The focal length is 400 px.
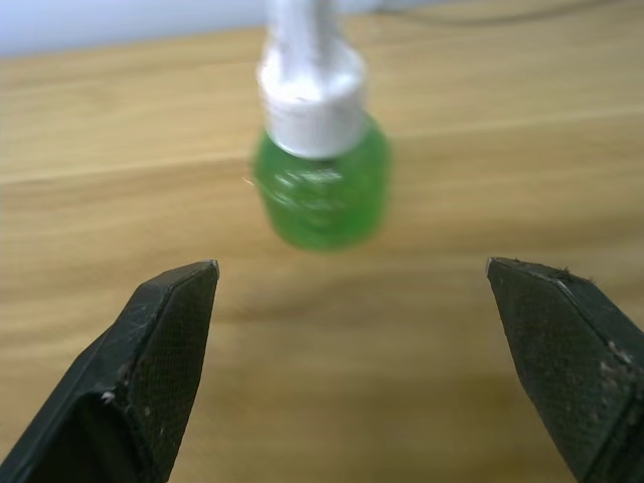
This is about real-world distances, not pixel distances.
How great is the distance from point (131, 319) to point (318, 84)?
0.08m

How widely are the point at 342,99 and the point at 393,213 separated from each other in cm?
5.0

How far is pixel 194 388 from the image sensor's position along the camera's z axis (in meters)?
0.08

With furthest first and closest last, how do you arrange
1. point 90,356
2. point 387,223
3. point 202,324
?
point 387,223 → point 202,324 → point 90,356

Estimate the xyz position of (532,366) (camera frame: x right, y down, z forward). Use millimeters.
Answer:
(43, 26, 81)

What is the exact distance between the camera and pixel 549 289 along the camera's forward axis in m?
0.07

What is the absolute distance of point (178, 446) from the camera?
73 mm

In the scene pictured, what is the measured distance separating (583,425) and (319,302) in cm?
7.7

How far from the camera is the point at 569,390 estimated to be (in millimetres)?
70

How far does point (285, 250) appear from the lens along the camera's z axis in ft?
0.47

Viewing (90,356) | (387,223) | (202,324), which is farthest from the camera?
(387,223)

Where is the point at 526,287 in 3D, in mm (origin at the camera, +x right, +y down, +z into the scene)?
(43, 10, 82)

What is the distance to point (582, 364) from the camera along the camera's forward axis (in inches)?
2.62

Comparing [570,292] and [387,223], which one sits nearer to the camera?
[570,292]

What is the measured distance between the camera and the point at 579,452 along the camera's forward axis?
0.07 meters

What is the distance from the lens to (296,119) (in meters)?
0.12

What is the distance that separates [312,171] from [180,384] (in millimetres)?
80

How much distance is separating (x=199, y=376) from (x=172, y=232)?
81mm

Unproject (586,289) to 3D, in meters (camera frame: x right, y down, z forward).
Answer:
(0.048, 0.009, 0.071)

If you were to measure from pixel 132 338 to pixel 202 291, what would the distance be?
25 millimetres

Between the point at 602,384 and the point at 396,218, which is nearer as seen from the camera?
the point at 602,384

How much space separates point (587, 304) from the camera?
0.222ft

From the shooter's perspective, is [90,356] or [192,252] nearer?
[90,356]
